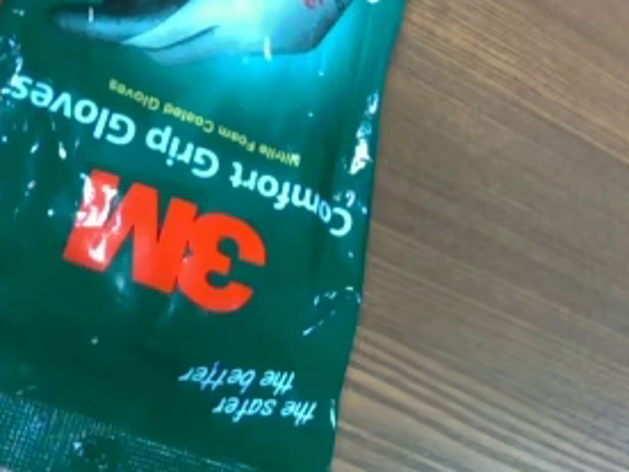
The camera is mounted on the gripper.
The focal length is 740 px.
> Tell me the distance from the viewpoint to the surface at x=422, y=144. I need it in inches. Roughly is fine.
That's 11 inches.
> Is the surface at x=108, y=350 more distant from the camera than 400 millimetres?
no
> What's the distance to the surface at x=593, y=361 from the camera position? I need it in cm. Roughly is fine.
Somewhere near 30 centimetres.
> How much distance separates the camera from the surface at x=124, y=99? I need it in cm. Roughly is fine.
22 centimetres or so.
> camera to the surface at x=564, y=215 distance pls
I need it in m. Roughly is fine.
Depth: 0.31 metres.
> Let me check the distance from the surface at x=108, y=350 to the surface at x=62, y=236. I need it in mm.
Somewhere around 35 millimetres.
